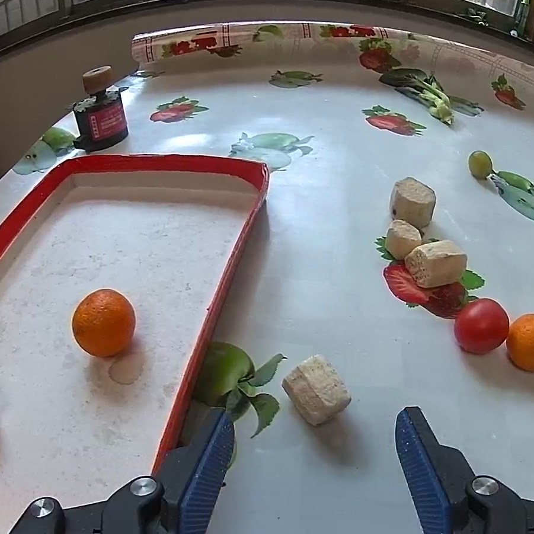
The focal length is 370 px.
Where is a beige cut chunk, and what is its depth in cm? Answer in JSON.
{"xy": [435, 264], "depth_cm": 21.4}
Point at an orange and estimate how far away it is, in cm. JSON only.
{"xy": [102, 320], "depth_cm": 16.3}
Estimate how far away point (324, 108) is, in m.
0.397
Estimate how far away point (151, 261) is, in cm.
22.5
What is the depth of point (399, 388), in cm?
18.8
